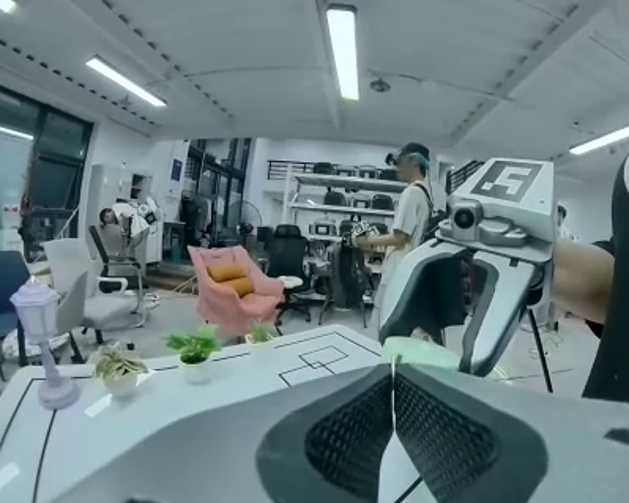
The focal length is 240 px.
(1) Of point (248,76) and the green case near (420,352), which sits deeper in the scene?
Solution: Point (248,76).
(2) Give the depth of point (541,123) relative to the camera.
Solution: Approx. 2.06 meters.
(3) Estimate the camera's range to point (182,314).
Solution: Approx. 2.89 meters.
